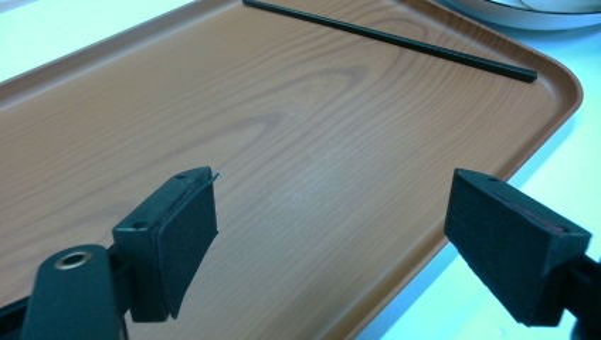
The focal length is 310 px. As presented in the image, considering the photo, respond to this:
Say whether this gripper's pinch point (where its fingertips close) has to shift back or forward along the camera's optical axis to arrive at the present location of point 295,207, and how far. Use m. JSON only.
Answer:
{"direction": "forward", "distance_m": 0.053}

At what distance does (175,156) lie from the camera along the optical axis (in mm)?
186

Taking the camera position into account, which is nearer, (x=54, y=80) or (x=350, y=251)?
(x=350, y=251)

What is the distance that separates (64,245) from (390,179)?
0.580 ft

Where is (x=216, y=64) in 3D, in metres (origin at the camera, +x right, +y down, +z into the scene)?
(-0.063, -0.079, 0.231)

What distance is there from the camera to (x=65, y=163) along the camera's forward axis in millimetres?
185

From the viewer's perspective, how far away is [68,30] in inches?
10.37

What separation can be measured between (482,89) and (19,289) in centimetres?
28.8

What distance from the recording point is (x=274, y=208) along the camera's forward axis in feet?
0.543

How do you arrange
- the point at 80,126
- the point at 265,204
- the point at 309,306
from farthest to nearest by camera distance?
the point at 80,126, the point at 265,204, the point at 309,306

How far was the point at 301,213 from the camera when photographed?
0.164 metres

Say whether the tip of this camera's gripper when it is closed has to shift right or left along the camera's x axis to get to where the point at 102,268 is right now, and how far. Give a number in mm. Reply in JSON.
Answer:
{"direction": "left", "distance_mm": 48}

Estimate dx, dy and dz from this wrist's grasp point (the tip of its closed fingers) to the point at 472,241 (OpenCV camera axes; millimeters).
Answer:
(39, 14, -25)

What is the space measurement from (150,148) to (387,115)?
5.95 inches

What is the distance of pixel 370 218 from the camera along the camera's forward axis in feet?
0.528

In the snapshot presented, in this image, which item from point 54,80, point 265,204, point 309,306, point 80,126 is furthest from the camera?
point 54,80

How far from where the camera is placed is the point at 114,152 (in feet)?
0.619

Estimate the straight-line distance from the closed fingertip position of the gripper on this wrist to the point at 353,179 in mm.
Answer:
65

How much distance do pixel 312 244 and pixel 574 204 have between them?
0.144m

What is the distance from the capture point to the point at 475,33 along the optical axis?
23.2 cm

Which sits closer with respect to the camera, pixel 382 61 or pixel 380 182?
pixel 380 182

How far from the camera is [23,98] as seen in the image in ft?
0.709

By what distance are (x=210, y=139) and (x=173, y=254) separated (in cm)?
13.1

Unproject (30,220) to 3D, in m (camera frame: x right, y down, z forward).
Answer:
(-0.146, 0.028, 0.165)

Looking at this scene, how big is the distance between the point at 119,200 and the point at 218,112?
0.262 feet

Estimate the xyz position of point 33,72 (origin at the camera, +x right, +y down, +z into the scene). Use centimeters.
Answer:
(-19.0, -6.9, 21.8)

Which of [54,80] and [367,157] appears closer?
[367,157]
